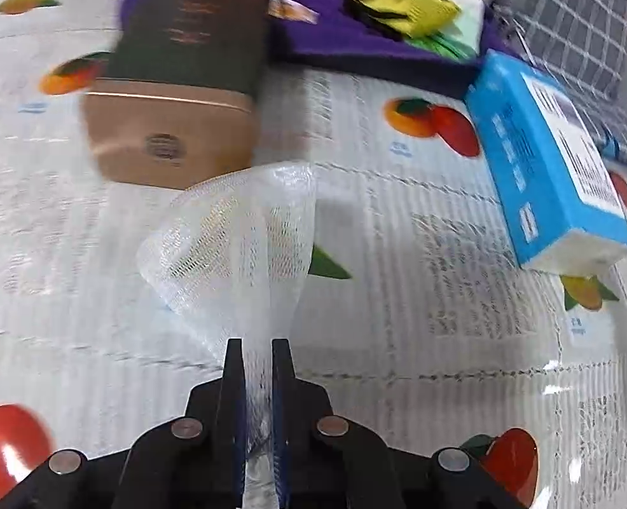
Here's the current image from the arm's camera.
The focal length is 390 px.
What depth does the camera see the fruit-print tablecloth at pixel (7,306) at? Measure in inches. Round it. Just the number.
6
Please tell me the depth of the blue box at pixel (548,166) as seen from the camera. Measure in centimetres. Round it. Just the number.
20
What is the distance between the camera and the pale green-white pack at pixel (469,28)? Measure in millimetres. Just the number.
298
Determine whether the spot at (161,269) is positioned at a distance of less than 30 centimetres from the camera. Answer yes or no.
yes
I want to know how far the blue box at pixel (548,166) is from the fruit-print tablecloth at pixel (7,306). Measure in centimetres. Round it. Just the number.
30
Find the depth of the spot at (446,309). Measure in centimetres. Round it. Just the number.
20
